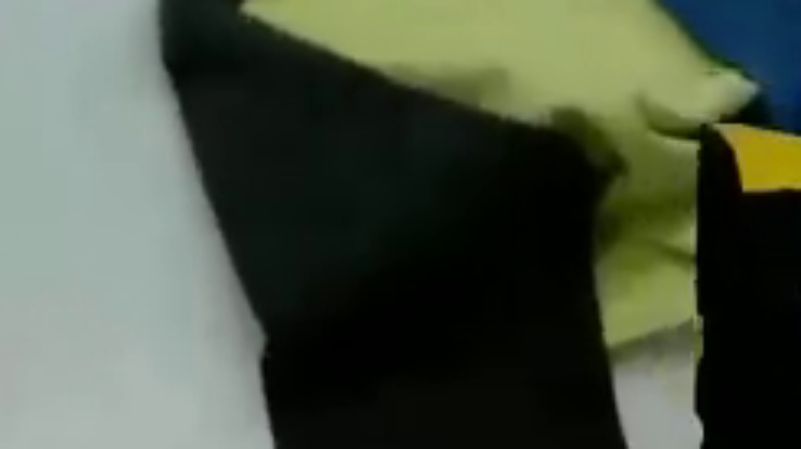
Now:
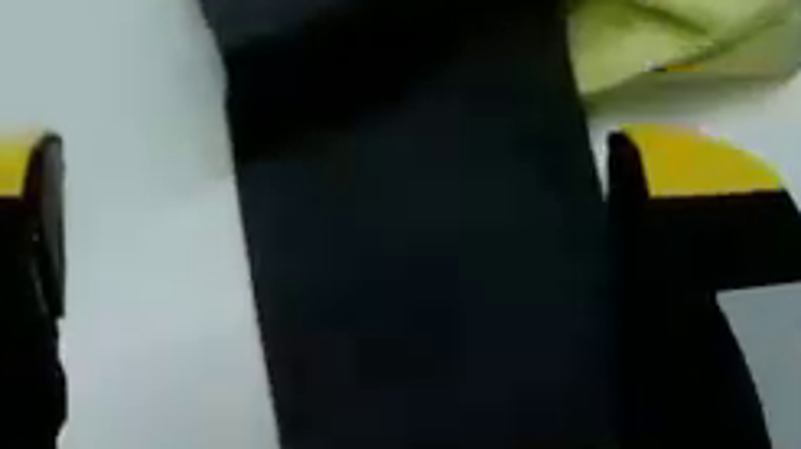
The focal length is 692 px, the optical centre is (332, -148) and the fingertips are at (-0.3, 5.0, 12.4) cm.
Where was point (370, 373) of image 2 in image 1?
out of view
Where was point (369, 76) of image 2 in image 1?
[403, 337]
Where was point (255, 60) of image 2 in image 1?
[290, 322]
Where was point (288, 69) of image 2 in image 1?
[325, 339]
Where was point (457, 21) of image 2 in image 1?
[490, 281]
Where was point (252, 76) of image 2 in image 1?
[287, 337]
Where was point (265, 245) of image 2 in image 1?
out of view
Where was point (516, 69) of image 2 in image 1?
[541, 322]
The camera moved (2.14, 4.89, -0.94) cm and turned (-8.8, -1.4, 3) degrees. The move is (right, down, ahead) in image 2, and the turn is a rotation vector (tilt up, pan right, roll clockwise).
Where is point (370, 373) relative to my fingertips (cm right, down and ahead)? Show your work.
In image 1: out of view, so can't triangulate
Depth by eye ≈ 12.4 cm
Right of the camera ≈ 0.9 cm
Down from the camera ≈ 11.8 cm
Offset = (right, down, depth) − fingertips = (0.9, 11.8, 12.4) − (-0.3, 5.0, 12.4) = (1.2, 6.8, 0.0) cm
Is that point where the fingertips would close? no
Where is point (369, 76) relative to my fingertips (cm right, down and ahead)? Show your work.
In image 1: (403, 337)
Lens distortion: too large to triangulate
Depth by eye ≈ 19.3 cm
Right of the camera ≈ 1.1 cm
Down from the camera ≈ 6.5 cm
Offset = (right, down, depth) − fingertips = (1.1, 6.5, 19.3) − (-0.3, 5.0, 12.4) = (1.4, 1.5, 6.9) cm
Is that point where the fingertips would close? no
